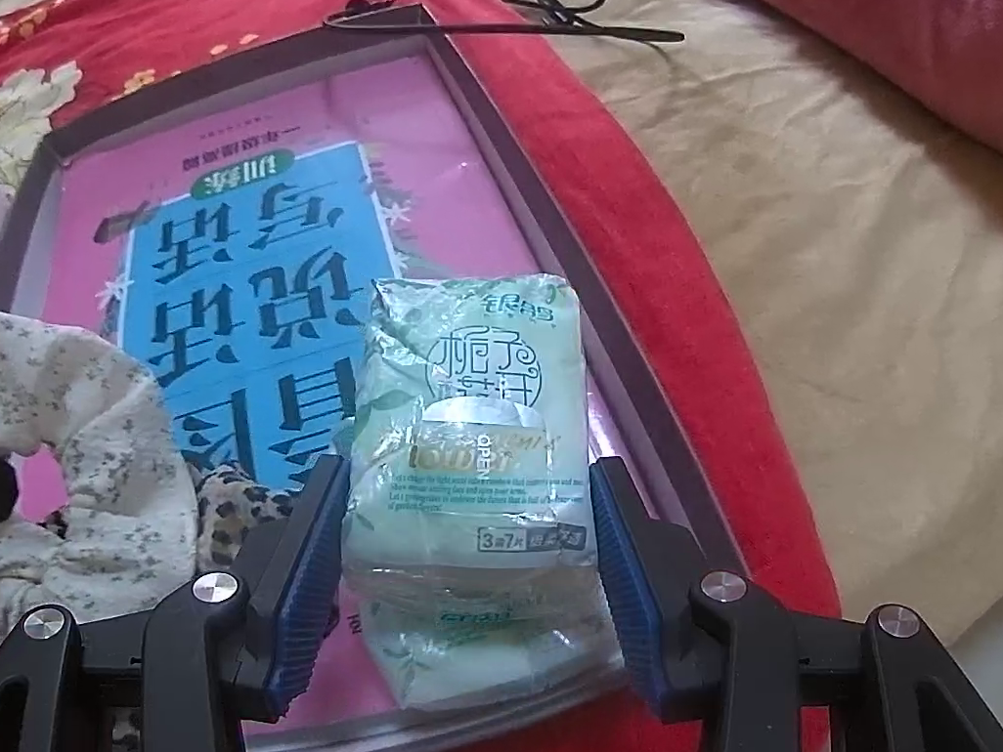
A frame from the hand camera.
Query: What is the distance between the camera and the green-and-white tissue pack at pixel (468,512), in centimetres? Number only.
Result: 11.0
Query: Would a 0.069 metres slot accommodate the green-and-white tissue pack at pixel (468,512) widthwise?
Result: Yes.
